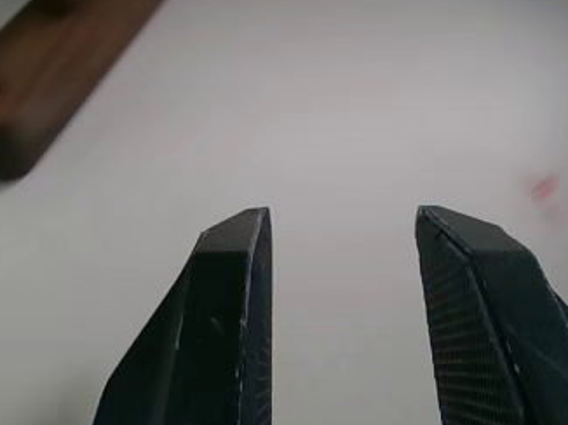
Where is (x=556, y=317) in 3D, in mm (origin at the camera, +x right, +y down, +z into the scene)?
(27, 11, 70)

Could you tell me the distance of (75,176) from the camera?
0.607ft

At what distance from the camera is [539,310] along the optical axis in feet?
0.232

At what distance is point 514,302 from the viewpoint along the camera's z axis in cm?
7.1

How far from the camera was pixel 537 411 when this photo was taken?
6.1 centimetres

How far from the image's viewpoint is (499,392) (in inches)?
2.62

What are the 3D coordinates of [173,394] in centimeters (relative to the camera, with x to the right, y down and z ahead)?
(-1.0, 1.7, 6.6)

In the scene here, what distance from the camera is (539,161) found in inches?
7.50

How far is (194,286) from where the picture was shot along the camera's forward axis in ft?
0.251

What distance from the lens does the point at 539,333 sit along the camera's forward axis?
0.068 m

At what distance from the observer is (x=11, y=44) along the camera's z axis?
0.184 meters

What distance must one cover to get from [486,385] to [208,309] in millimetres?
29

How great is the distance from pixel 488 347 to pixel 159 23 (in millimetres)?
188

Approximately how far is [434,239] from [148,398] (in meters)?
0.042

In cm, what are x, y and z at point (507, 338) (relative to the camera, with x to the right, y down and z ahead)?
(2.2, 1.2, 6.8)

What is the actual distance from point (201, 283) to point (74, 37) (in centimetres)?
13.4

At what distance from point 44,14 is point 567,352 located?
0.173 metres

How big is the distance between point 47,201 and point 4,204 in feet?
0.037
